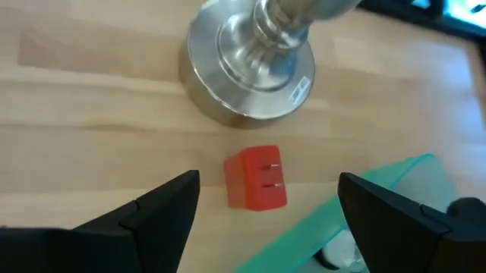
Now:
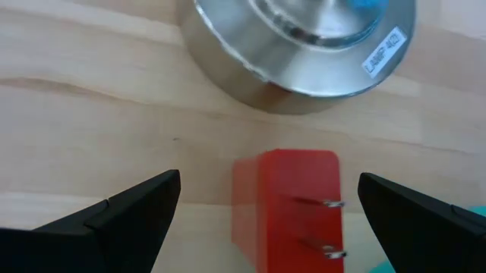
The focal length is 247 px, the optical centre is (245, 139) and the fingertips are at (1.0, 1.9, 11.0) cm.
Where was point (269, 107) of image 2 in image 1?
[241, 126]
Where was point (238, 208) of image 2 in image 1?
[230, 185]
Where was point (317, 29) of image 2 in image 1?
[260, 85]
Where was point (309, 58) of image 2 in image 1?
[259, 98]
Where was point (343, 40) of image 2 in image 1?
[276, 87]
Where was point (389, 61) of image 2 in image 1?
[302, 95]
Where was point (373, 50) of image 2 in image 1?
[293, 90]
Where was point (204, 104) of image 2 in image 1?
[201, 128]
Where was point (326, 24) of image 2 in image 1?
[265, 81]
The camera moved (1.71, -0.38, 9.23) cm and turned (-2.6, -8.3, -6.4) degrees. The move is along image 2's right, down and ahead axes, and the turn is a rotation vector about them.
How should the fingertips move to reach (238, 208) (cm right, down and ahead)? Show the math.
In image 1: (230, 185)
Lens distortion: small
Without the rotation = (230, 185) rotated by (2.6, 8.3, 6.4) degrees = (261, 174)
Parallax in y = 174 - 208 = -34 px
Pixels from centre = 174 - 139 = 35 px
Depth = (focal length * move down - pixels from centre * move ahead) / parallax = (247 * (-0.38) - 35 * 9.23) / (-34) = (-93.86 - 323.05) / (-34) = -416.91 / (-34) = 12.3 cm
Right of the camera = (x - centre x) * depth / focal length = (238 - 245) * 12.3 / 247 = -0.3 cm
Down from the camera = (y - centre y) * depth / focal length = (208 - 139) * 12.3 / 247 = 3.4 cm
Offset = (right, down, depth) - fingertips = (-0.3, 3.4, 12.3) - (1.0, 1.9, 11.0) = (-1.3, 1.5, 1.3) cm
Between the fingers? no
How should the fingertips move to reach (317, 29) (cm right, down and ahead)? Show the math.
In image 1: (260, 85)
Lens distortion: small
Without the rotation = (260, 85) rotated by (2.6, 8.3, 6.4) degrees = (304, 76)
Parallax in y = 76 - 29 = 47 px
Pixels from centre = 76 - 139 = -63 px
Depth = (focal length * move down - pixels from centre * move ahead) / parallax = (247 * (-0.38) - (-63) * 9.23) / 47 = (-93.86 - (-581.49)) / 47 = 487.63 / 47 = 10.4 cm
Right of the camera = (x - centre x) * depth / focal length = (317 - 245) * 10.4 / 247 = 3.0 cm
Down from the camera = (y - centre y) * depth / focal length = (29 - 139) * 10.4 / 247 = -4.6 cm
Offset = (right, down, depth) - fingertips = (3.0, -4.6, 10.4) - (1.0, 1.9, 11.0) = (2.0, -6.5, -0.6) cm
Between the fingers? no
